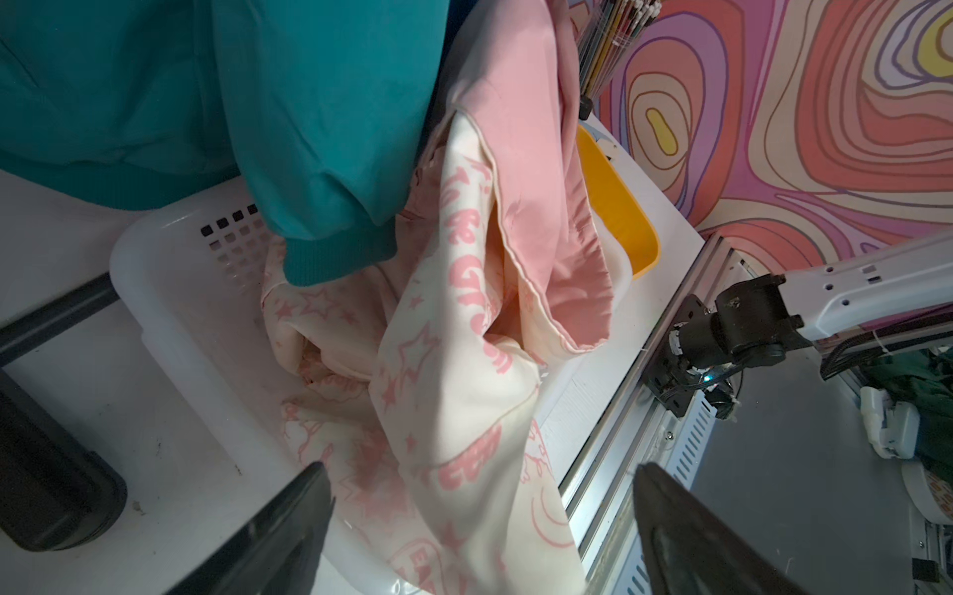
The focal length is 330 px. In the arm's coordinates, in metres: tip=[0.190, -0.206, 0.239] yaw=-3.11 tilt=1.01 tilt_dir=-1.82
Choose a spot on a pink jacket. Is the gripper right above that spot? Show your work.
Pink jacket: pixel (463, 360)
Spot straight below the gripper: (464, 480)
Error right in the picture ≈ -0.006 m
Error up in the picture ≈ 0.031 m
Picture right, in the arm's axes = (cos(yaw), sin(yaw)) = (cos(-3.11), sin(-3.11)) = (-1.000, -0.032)
Picture up, in the arm's axes = (-sin(yaw), cos(yaw)) = (0.032, -1.000)
Move = error right · picture right + error up · picture up = -0.006 · (-1.000, -0.032) + 0.031 · (0.032, -1.000) = (0.007, -0.031) m
Target = tip + move = (0.190, -0.206) + (0.007, -0.031) = (0.197, -0.237) m
Distance to move = √(0.007² + (-0.031)²) = 0.032 m
Lined up (within 0.02 m)? 0.032 ≥ 0.02, so no
